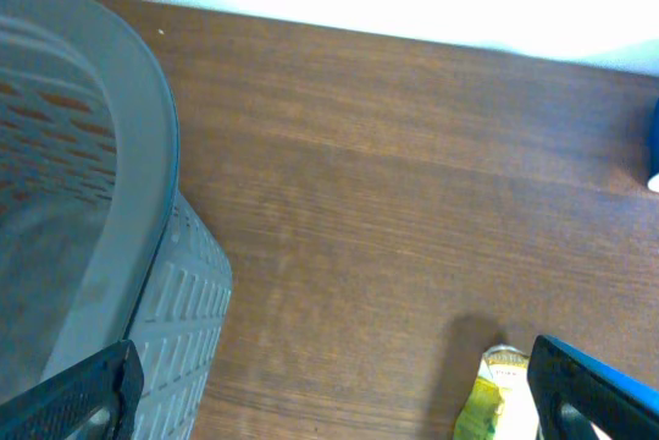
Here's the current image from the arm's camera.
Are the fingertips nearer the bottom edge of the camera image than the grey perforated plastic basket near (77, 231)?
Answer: Yes
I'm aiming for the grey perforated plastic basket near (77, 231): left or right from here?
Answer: Left
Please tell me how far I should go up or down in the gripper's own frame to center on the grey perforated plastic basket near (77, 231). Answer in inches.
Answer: Down 4.1 in
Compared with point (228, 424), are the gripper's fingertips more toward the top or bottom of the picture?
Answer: Top
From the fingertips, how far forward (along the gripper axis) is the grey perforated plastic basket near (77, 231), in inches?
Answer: 10.5 in
